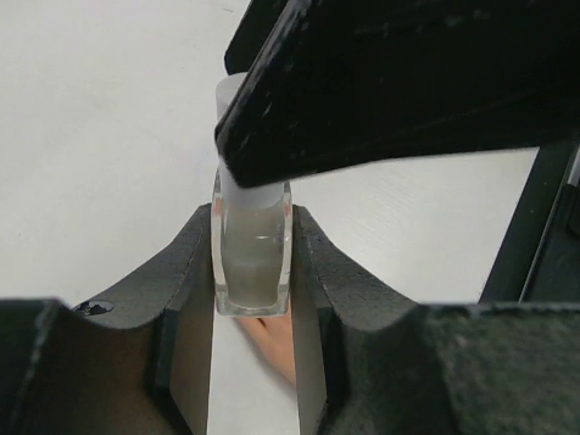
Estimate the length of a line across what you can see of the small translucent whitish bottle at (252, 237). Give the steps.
Physical size ≈ 1.9 cm
Edges: (212, 237), (291, 237)
Size in the image = 291 - 212 = 79 px
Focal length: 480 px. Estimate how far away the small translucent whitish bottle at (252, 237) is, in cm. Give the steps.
Depth = focal length × physical size / size in the image = 480 × 1.9 / 79 = 11.5 cm
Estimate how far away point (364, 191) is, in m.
0.49
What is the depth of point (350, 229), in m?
0.47
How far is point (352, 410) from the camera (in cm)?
6.1
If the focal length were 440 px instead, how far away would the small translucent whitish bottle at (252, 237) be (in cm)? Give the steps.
Depth = focal length × physical size / size in the image = 440 × 1.9 / 79 = 10.6 cm
